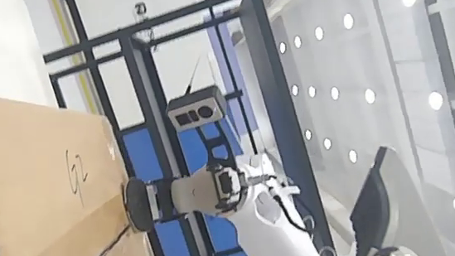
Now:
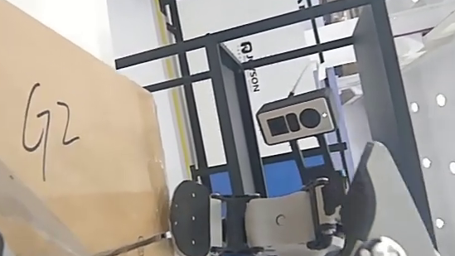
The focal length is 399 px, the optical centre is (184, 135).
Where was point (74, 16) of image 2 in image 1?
[11, 44]
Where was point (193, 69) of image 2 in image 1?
[93, 33]
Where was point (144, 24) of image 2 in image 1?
out of view
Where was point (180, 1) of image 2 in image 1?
out of view
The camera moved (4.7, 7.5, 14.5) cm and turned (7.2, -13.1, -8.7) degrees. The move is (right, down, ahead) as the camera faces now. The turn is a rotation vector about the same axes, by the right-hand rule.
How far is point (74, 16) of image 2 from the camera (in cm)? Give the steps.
In image 1: (11, 44)
Lens distortion: small
With the camera's turn undone = (11, 44) rotated by (-7.2, 13.1, 8.7) degrees = (124, 83)
Disparity in y = 83 − 16 = 67 px
Pixels from centre = 83 − 135 = -52 px
Depth = (focal length × move down − pixels from centre × move ahead) ÷ disparity = (399 × 7.5 − (-52) × 14.5) ÷ 67 = (2992.5 − (-754)) ÷ 67 = 3746.5 ÷ 67 = 55.9 cm
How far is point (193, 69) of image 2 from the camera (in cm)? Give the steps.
In image 1: (93, 33)
Lens distortion: small
With the camera's turn undone = (93, 33) rotated by (-7.2, 13.1, 8.7) degrees = (198, 81)
Disparity in y = 81 − 69 = 12 px
Pixels from centre = 81 − 135 = -54 px
Depth = (focal length × move down − pixels from centre × move ahead) ÷ disparity = (399 × 7.5 − (-54) × 14.5) ÷ 12 = (2992.5 − (-783)) ÷ 12 = 3775.5 ÷ 12 = 314.6 cm
